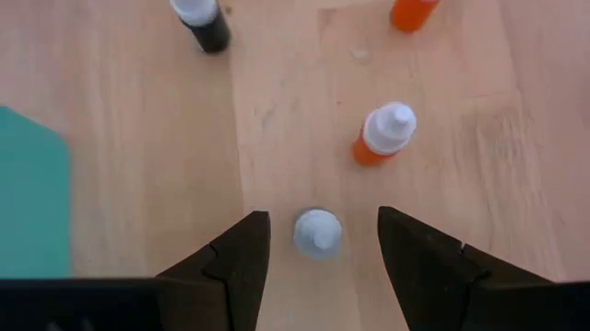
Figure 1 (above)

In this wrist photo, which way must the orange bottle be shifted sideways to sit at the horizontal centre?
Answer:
left
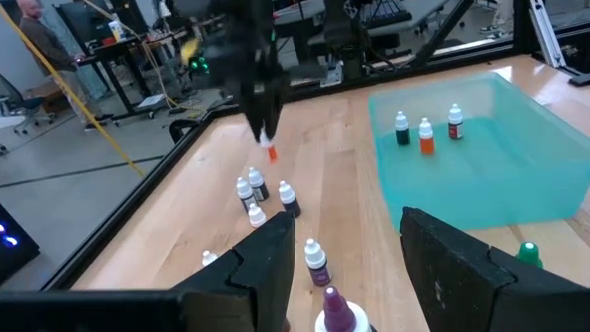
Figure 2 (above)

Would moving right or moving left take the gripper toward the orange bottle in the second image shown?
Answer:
right
